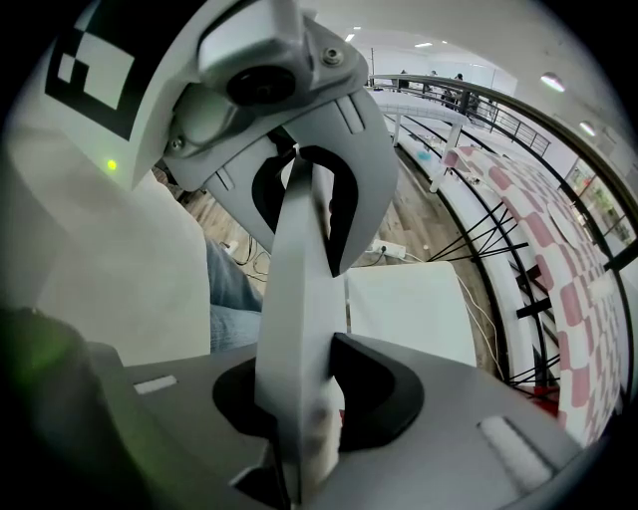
Using depth, how far is the spot at (276, 245) from the spot at (251, 255), in millimetres? Leave out the unit.
=> 1159
From the camera, how far is the spot at (377, 256), in millimetres? Leave out the unit.
=> 940
Work out which of the spot at (245, 217) and the spot at (251, 255) is closer to the camera.
=> spot at (245, 217)
Let me know the depth of the spot at (287, 255). (in millimetres) Leave out the unit.
=> 74
which one closer to camera, the spot at (433, 146) or the spot at (276, 245)?
=> spot at (276, 245)
How far is the spot at (245, 217) to the spot at (433, 146), in millimetres? Leave out the unit.
=> 2060
how far is it the spot at (287, 255) to the spot at (436, 187)
(in millimetres) Leave out the unit.
=> 1642
